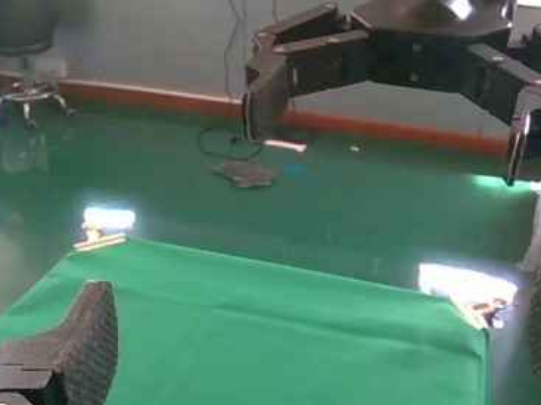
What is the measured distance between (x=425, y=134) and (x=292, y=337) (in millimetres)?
2545

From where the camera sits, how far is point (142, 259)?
2.968 feet

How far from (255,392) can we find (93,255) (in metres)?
0.348

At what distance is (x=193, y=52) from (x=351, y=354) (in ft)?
9.202

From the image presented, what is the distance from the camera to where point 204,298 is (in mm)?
831

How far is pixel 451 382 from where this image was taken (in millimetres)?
702

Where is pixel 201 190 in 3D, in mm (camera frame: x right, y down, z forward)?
(-279, -43, 2637)

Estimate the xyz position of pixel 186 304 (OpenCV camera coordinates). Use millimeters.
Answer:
(-107, 131, 817)

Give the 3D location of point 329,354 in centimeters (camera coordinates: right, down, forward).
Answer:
(7.0, 17.9, 74.0)

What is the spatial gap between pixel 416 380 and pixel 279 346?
16.3cm

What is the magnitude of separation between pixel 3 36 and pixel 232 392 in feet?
9.768

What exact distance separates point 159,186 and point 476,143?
1.522m

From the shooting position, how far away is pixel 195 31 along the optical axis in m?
3.292

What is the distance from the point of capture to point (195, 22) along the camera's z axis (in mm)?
3272

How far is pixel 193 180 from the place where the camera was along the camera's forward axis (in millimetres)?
2708

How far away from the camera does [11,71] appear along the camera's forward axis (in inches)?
137.83

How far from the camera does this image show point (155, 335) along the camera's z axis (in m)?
0.766

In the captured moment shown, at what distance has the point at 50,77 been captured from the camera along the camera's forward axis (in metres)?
3.535
